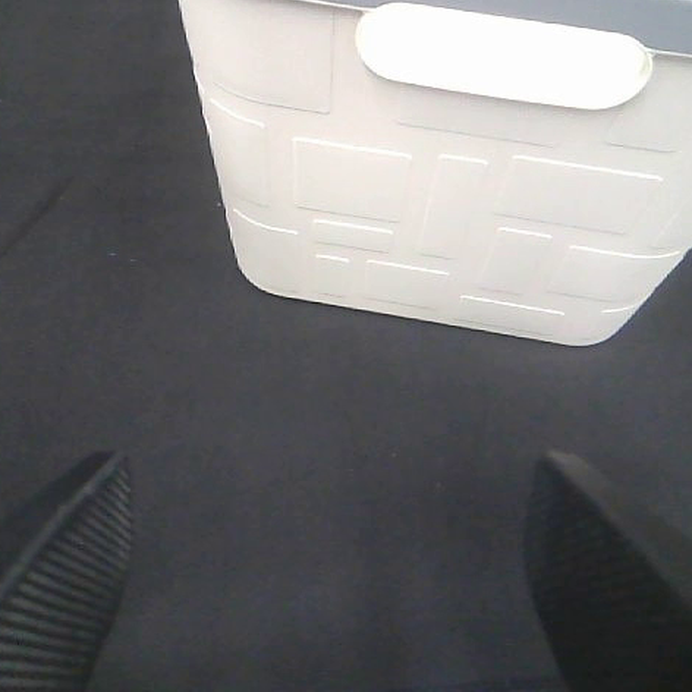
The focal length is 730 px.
Is the gripper pointing at the white basket located at (447, 208) tightly enough, meaning within 2 cm?
No
How far past the fingertips, in the pointing direction, is the white basket located at (447, 208) in centimeters?
19.7
